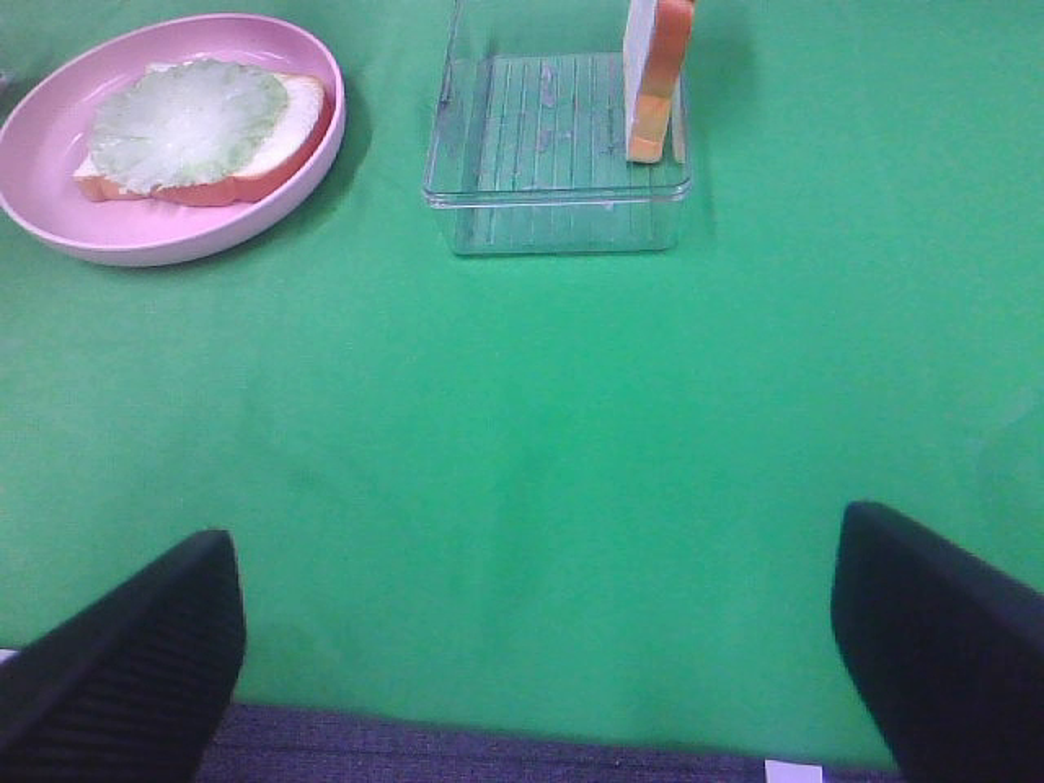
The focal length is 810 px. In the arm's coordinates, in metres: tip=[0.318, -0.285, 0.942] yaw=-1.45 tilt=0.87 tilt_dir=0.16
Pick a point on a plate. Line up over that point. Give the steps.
Plate: at (147, 232)
Going straight down, the gripper lands at: (535, 719)
Gap right in the image ≈ -0.211 m
Gap up in the image ≈ 0.256 m
Image right, in the arm's axes = (cos(yaw), sin(yaw)) = (cos(-1.45), sin(-1.45)) = (0.121, -0.993)
Image up, in the arm's axes = (-sin(yaw), cos(yaw)) = (0.993, 0.121)
Move = gap right × image right + gap up × image up = -0.211 × (0.121, -0.993) + 0.256 × (0.993, 0.121) = (0.229, 0.240) m
Goal = tip + move = (0.318, -0.285) + (0.229, 0.240) = (0.547, -0.045) m
Distance to move = √(0.229² + 0.240²) = 0.332 m
Lined up already (within 0.02 m)? 0.332 ≥ 0.02, so no
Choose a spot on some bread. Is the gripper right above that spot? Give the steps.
Bread: at (658, 33)
Going straight down, the gripper lands at: (535, 719)
Gap right in the image ≈ 0.065 m
Gap up in the image ≈ 0.295 m
Image right, in the arm's axes = (cos(yaw), sin(yaw)) = (cos(-1.45), sin(-1.45)) = (0.121, -0.993)
Image up, in the arm's axes = (-sin(yaw), cos(yaw)) = (0.993, 0.121)
Move = gap right × image right + gap up × image up = 0.065 × (0.121, -0.993) + 0.295 × (0.993, 0.121) = (0.301, -0.029) m
Goal = tip + move = (0.318, -0.285) + (0.301, -0.029) = (0.619, -0.314) m
Distance to move = √(0.301² + (-0.029)²) = 0.302 m
Lined up (within 0.02 m)? 0.302 ≥ 0.02, so no
